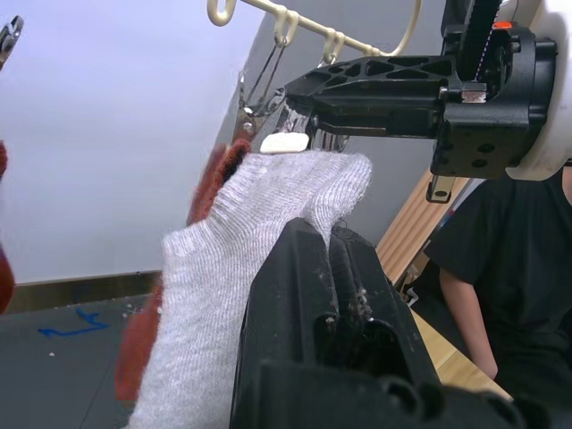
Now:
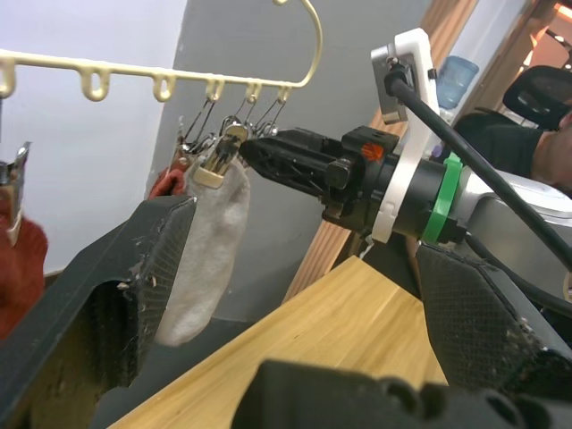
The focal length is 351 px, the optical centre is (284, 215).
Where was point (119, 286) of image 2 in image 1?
on the gripper
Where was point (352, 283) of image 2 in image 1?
hidden
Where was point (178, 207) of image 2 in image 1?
on the gripper
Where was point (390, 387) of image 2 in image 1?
on the gripper
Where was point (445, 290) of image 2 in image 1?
on the gripper
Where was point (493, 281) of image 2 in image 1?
on the gripper
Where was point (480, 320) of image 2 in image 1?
on the gripper
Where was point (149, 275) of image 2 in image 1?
on the gripper
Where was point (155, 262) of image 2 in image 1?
on the gripper
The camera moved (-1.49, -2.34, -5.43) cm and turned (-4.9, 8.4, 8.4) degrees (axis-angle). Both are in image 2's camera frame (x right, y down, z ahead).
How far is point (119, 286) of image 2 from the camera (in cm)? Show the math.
Same point in image 1: it moves with the camera, so can't triangulate
Depth: about 6.2 cm
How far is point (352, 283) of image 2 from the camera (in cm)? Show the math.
Same point in image 1: hidden, so can't triangulate
Depth: about 59.9 cm
